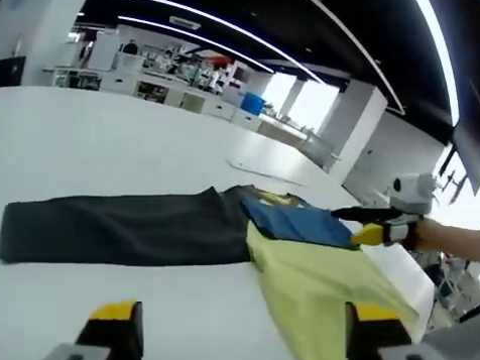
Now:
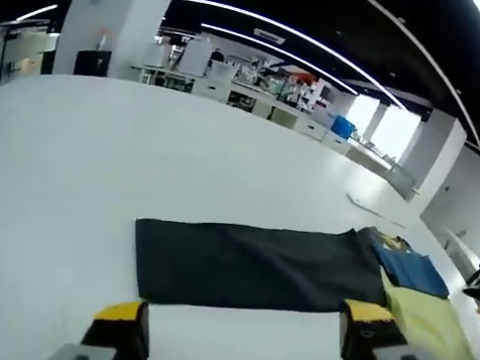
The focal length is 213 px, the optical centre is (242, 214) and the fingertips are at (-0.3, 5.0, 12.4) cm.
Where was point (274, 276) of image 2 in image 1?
[105, 235]
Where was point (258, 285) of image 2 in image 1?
[88, 243]
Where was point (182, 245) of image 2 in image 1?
[34, 218]
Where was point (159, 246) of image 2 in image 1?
[18, 221]
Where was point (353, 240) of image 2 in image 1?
[212, 198]
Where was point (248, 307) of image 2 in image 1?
[77, 261]
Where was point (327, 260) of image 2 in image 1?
[165, 217]
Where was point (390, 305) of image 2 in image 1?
[253, 256]
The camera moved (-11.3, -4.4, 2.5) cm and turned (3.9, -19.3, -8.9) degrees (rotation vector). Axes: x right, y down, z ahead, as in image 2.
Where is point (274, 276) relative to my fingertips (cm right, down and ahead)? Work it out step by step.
In image 1: (105, 235)
Lens distortion: too large to triangulate
Depth ≈ 20.8 cm
Right of the camera ≈ 3.3 cm
Down from the camera ≈ 6.3 cm
Offset = (right, down, depth) - fingertips = (3.3, 6.3, 20.8) - (-0.3, 5.0, 12.4) = (3.6, 1.3, 8.4) cm
Between the fingers? no
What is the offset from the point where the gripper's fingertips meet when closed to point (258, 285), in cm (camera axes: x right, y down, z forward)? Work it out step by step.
In image 1: (88, 243)
Lens distortion: too large to triangulate
Depth ≈ 19.3 cm
Right of the camera ≈ 1.5 cm
Down from the camera ≈ 6.7 cm
Offset = (right, down, depth) - fingertips = (1.5, 6.7, 19.3) - (-0.3, 5.0, 12.4) = (1.8, 1.7, 6.9) cm
Between the fingers? no
